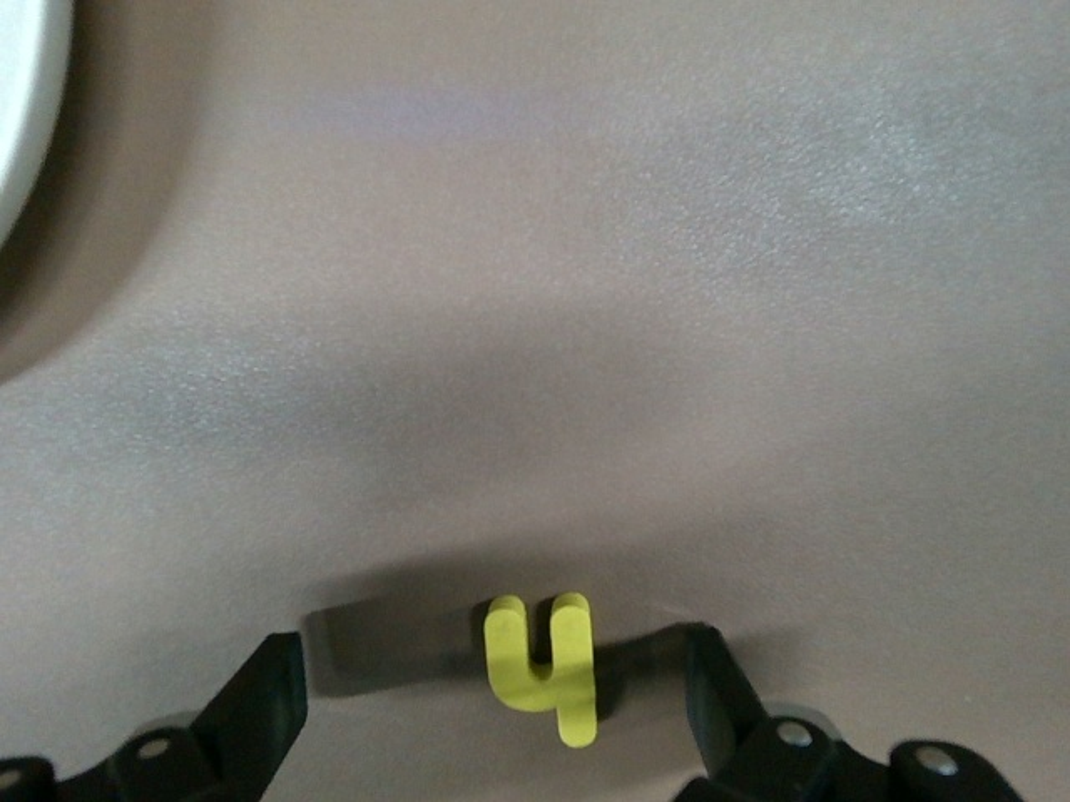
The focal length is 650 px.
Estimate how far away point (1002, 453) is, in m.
0.135
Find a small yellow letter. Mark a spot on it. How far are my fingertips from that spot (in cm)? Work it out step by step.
Where the fingertips would meet: at (496, 639), depth ~ 16.4 cm
Small yellow letter: at (574, 677), depth ~ 13.9 cm
Forward = object depth - fingertip depth = 13.9 - 16.4 = -2.5 cm
Right of the fingertips ~ 1.8 cm
Down from the fingertips ~ -0.1 cm
Straight-line distance = sqrt(forward**2 + right**2 + down**2) = sqrt((-2.5)**2 + 1.8**2 + (-0.1)**2) = 3.1 cm
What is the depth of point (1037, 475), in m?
0.135
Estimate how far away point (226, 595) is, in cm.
14.7
